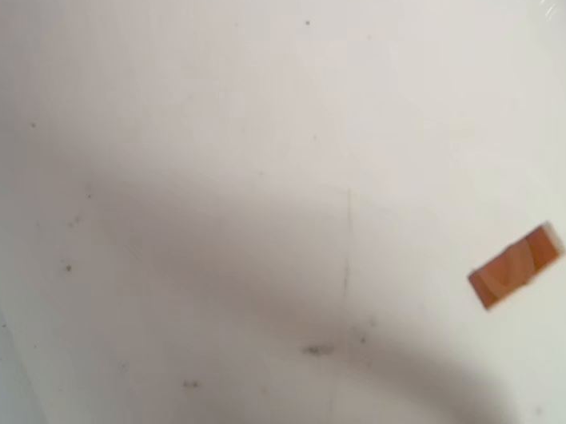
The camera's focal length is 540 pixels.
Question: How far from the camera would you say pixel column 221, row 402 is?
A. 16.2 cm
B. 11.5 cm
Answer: B

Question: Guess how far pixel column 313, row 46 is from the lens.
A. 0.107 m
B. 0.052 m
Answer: A

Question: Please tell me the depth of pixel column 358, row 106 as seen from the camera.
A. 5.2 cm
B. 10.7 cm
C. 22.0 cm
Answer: B

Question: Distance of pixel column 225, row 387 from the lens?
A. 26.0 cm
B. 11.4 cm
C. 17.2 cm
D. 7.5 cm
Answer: B

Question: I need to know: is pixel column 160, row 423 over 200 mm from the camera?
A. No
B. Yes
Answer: A

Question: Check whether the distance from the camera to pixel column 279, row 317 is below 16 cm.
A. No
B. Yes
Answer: B

